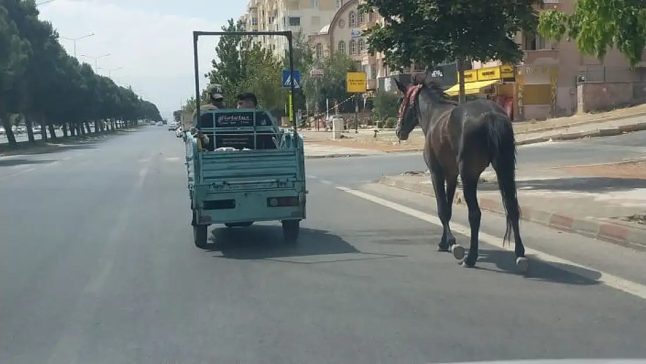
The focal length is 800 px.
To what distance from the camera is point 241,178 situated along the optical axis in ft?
32.9

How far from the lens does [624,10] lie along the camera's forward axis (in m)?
10.6

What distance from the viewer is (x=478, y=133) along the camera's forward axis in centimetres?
845

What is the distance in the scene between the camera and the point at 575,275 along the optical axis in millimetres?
8078

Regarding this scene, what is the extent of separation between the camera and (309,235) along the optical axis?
11406 millimetres

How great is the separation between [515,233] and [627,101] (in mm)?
39426

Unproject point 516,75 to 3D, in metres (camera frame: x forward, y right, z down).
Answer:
(47.59, 11.56, -6.36)

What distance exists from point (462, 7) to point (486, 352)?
11251 mm

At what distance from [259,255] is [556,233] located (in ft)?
13.5

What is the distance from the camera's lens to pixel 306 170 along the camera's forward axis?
25.0 meters

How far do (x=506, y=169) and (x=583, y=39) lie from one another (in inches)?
157

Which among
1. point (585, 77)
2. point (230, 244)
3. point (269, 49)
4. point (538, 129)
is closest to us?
point (230, 244)

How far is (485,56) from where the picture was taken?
16.6 metres

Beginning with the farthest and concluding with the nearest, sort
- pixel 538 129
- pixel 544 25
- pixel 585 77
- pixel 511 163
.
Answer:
1. pixel 585 77
2. pixel 538 129
3. pixel 544 25
4. pixel 511 163

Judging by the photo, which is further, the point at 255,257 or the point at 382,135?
the point at 382,135

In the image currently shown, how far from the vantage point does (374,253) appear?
9758 millimetres

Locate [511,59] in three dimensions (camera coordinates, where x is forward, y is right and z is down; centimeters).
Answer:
(1691, 400, -259)

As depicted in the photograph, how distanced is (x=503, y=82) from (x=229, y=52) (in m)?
17.5

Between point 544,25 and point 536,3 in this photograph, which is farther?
point 536,3

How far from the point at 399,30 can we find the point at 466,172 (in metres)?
8.67

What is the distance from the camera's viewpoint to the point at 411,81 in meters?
10.8

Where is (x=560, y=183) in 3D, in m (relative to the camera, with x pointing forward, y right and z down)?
(15.98, 4.76, 0.02)

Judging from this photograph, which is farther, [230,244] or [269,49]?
[269,49]
